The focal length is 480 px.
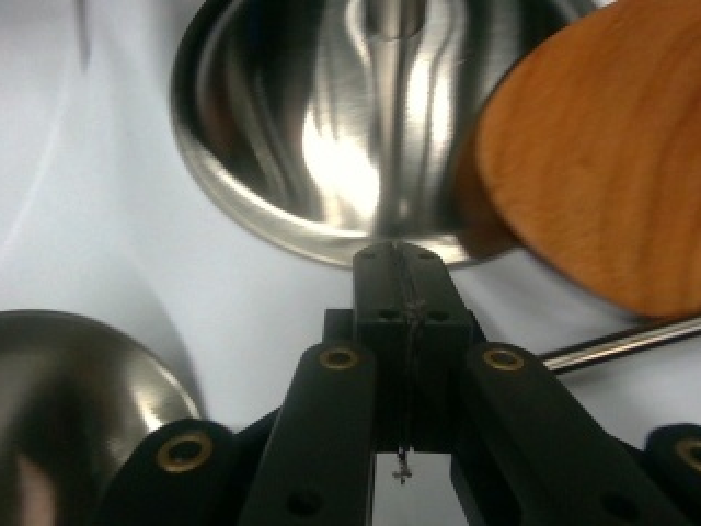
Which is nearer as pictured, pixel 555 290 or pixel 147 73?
pixel 555 290

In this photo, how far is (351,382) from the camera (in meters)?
0.07

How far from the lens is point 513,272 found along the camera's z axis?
129 millimetres

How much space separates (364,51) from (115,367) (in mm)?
115

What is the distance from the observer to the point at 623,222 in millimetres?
119

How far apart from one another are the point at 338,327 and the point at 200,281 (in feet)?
0.19

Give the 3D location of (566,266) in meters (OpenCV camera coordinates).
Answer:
(0.051, 0.001, 0.113)

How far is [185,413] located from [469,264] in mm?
81

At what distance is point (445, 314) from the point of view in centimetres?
7.9

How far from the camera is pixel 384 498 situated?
0.10 metres

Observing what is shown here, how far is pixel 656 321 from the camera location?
114 mm

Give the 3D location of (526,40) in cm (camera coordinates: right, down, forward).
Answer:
(5.5, -7.0, 14.9)

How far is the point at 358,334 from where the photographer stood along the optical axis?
0.08m

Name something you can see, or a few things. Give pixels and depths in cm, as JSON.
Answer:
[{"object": "wooden spatula", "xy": [629, 154], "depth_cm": 12.7}]

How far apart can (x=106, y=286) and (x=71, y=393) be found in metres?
0.05

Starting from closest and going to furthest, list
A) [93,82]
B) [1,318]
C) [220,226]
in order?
[1,318] < [220,226] < [93,82]

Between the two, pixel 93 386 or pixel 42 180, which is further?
pixel 42 180

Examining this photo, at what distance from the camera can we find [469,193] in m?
0.13
